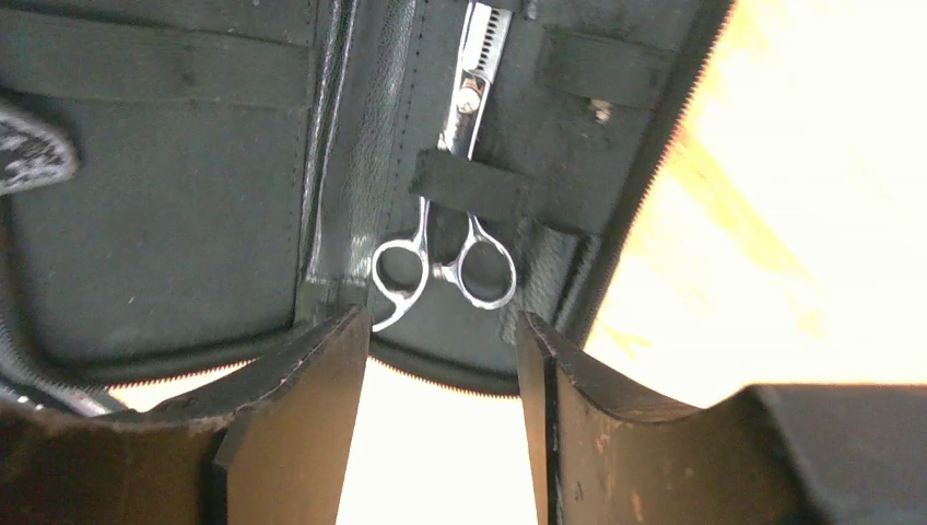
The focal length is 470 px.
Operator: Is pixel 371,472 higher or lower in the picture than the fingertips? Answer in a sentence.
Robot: In the picture, pixel 371,472 appears lower than the fingertips.
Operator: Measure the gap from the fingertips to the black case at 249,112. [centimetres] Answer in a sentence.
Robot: The distance separating the black case at 249,112 from the fingertips is 9.3 centimetres.
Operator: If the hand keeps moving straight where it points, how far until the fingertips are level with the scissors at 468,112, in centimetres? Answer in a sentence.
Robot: Moving straight along its axis, the tool tip reaches the level of the scissors at 468,112 after 6.3 centimetres.
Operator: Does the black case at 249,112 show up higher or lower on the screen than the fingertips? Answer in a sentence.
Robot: In the photo, the black case at 249,112 appears higher than the fingertips.
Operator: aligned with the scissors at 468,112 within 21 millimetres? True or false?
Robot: False
